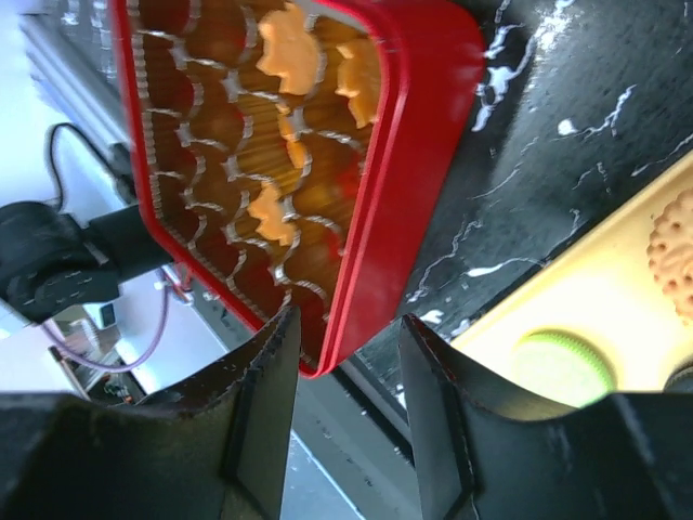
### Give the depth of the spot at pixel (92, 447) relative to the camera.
roughly 3.9 centimetres

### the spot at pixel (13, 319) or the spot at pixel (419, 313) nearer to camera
the spot at pixel (419, 313)

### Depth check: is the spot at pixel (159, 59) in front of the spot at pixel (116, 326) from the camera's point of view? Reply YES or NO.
YES

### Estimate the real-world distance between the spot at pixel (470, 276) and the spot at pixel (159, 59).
roughly 20.7 centimetres

